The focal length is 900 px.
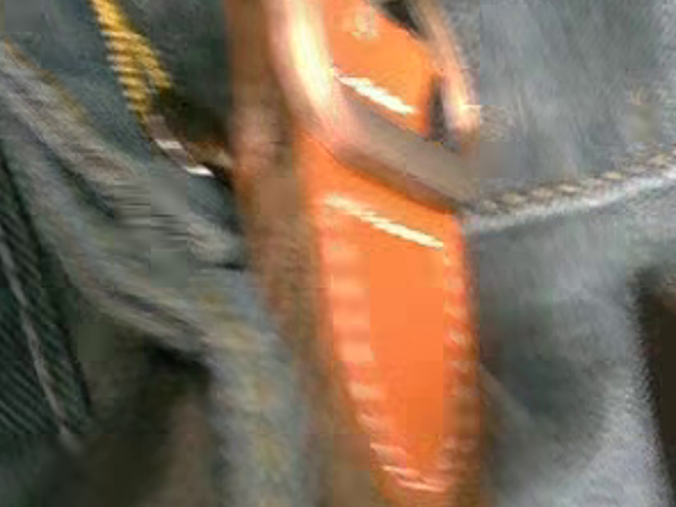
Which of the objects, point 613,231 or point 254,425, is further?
point 613,231

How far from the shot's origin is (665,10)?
129 mm

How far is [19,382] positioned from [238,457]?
0.094ft

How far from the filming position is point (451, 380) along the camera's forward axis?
9.0 cm

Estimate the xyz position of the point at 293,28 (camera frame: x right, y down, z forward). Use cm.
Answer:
(-0.4, -2.0, 8.1)

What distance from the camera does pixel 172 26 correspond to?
10.6cm

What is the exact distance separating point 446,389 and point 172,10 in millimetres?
55

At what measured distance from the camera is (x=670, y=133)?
12.2 cm

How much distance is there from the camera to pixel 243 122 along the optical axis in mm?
88

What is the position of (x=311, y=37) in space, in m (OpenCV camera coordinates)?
(-0.002, -0.020, 0.082)

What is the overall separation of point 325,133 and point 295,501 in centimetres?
3.4

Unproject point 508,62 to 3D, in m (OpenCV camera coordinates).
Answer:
(0.024, -0.027, 0.123)

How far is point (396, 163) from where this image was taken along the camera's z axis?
0.283 feet

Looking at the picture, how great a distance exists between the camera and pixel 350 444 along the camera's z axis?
0.270ft

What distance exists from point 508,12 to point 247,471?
77 millimetres

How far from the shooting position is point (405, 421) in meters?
0.085

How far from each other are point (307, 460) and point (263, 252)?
20mm

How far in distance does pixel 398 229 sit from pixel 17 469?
4.6cm

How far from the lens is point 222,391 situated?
0.271 ft

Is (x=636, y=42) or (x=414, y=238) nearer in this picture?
(x=414, y=238)

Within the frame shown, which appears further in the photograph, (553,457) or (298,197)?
(553,457)
